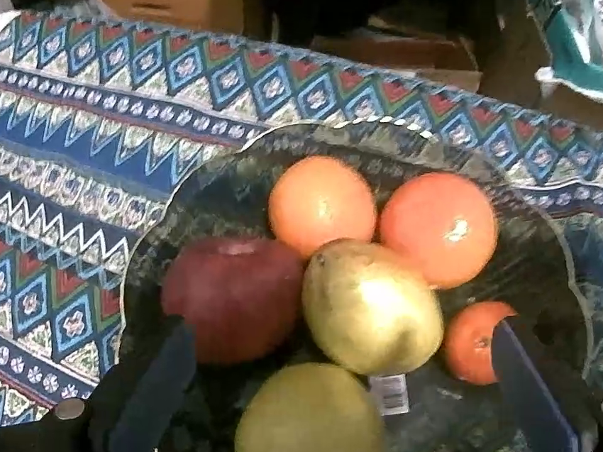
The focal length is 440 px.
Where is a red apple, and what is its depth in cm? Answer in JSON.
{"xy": [235, 301], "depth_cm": 18.6}
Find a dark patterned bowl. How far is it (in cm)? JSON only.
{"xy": [550, 234], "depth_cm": 23.0}
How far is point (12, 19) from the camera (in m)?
0.316
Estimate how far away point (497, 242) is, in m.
0.252
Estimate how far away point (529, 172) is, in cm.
30.8
